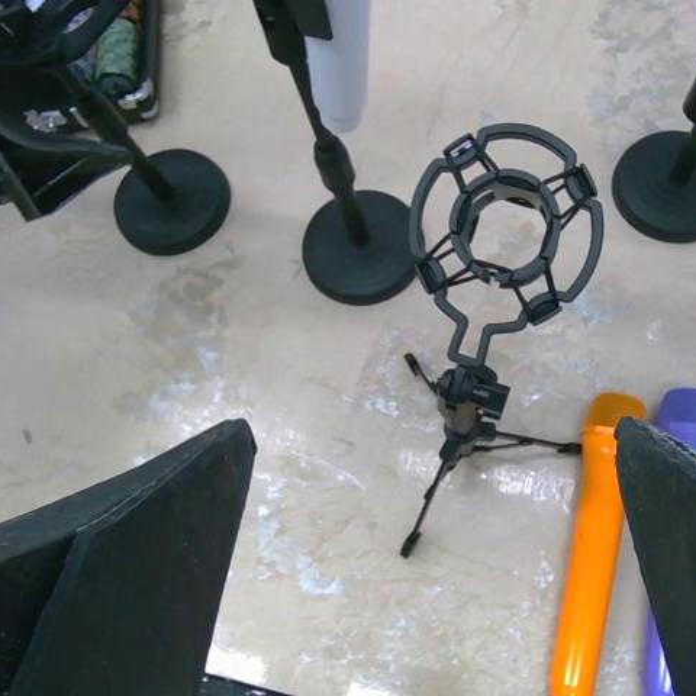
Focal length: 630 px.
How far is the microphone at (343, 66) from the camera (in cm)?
33.2
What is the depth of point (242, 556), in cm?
49.4
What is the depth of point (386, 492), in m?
0.502
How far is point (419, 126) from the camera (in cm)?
60.8
